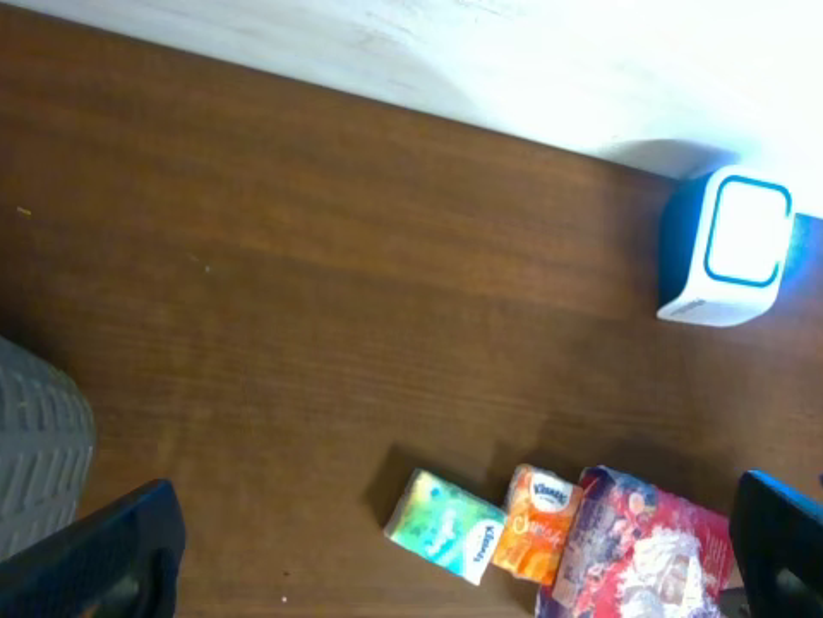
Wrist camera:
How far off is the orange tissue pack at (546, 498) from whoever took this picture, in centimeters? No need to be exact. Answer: 42 cm
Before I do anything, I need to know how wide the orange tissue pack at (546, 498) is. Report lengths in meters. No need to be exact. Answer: 0.05 m
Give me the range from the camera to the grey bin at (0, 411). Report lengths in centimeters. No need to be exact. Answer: 22 cm
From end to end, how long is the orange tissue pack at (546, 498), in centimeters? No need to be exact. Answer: 8 cm
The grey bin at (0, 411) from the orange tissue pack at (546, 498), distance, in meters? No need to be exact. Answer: 0.34 m
